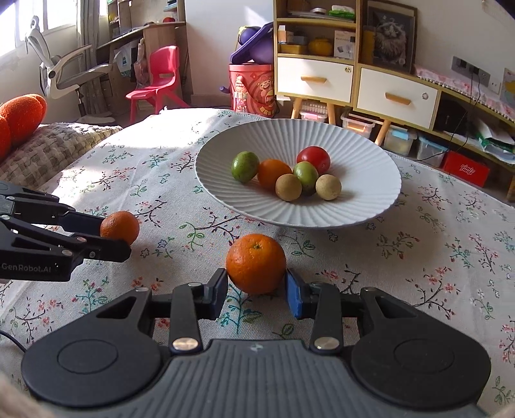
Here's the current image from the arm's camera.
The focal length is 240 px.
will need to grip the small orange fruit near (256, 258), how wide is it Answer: That'd be about 3.5 centimetres.
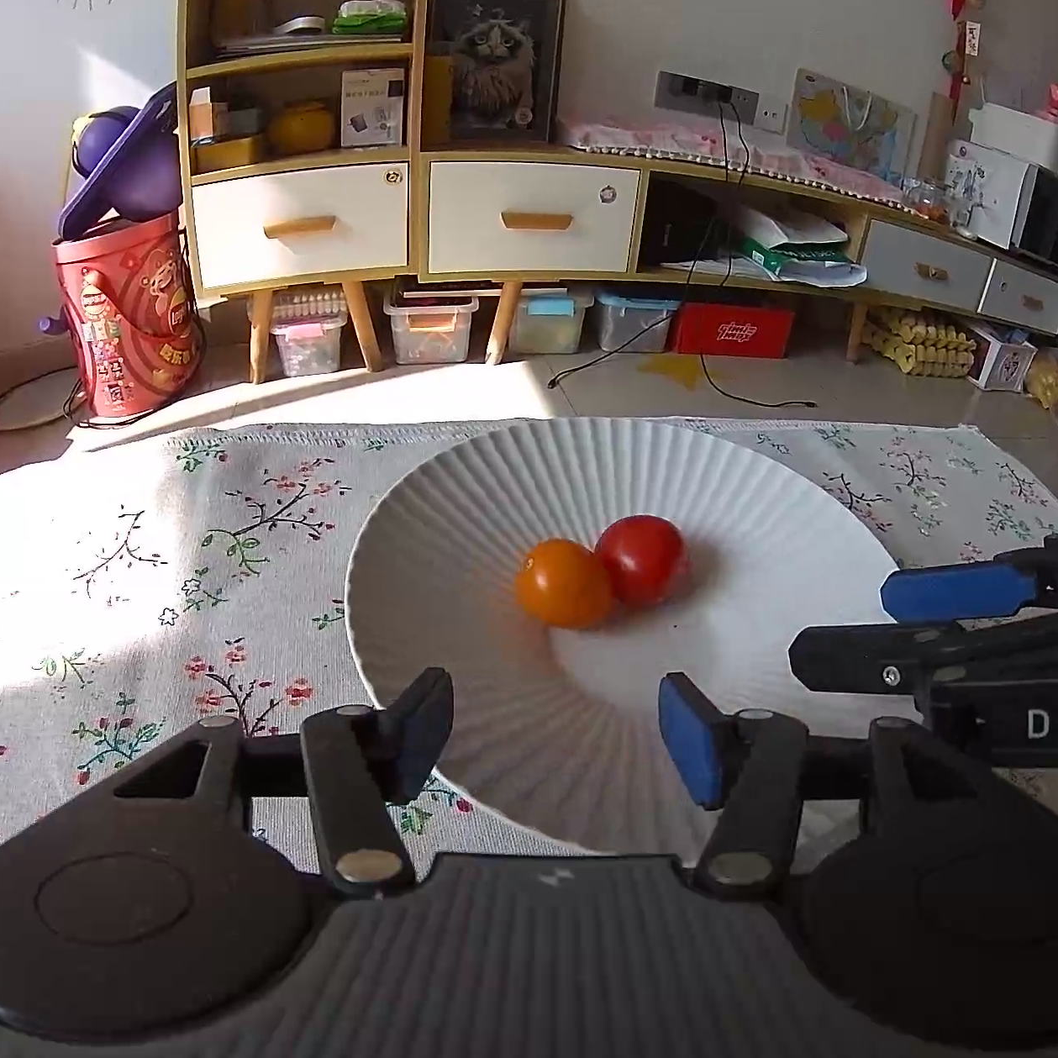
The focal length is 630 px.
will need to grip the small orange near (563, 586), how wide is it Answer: That'd be about 3.7 centimetres.
